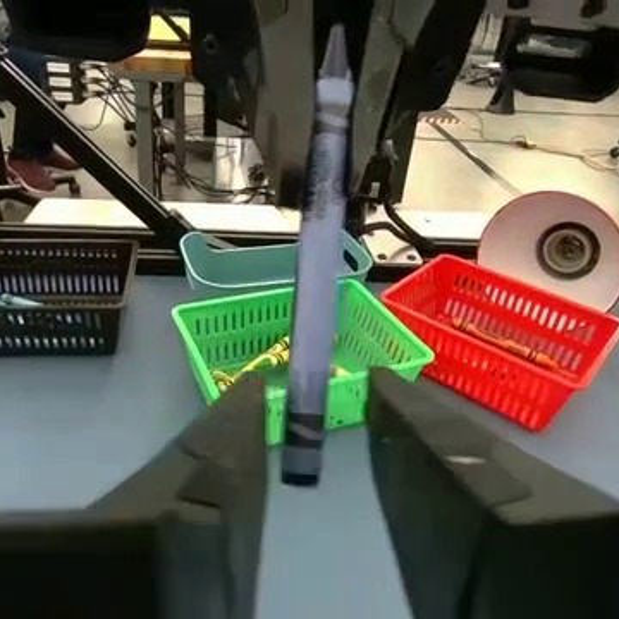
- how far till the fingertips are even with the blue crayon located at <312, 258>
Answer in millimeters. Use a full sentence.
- The approach depth from the fingertips to the blue crayon located at <312, 258> is about 11 mm.
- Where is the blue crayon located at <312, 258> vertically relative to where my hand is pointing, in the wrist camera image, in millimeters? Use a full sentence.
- In the eye-in-hand camera, the up/down gap between the gripper's aim and the blue crayon located at <312, 258> is 26 mm up.
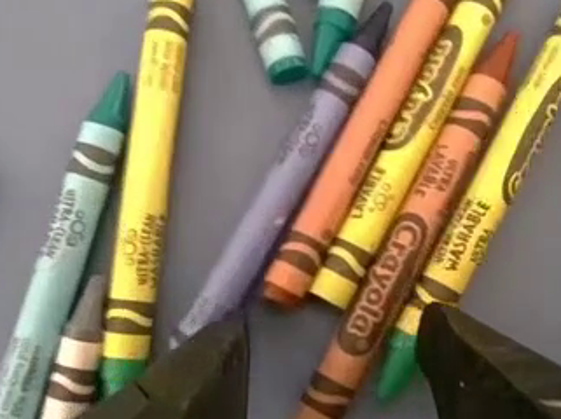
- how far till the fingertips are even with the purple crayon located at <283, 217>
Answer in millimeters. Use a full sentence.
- The approach depth from the fingertips to the purple crayon located at <283, 217> is about 11 mm.
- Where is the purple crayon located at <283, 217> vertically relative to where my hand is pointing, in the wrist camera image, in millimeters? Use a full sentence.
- In the eye-in-hand camera, the up/down gap between the gripper's aim and the purple crayon located at <283, 217> is 20 mm up.
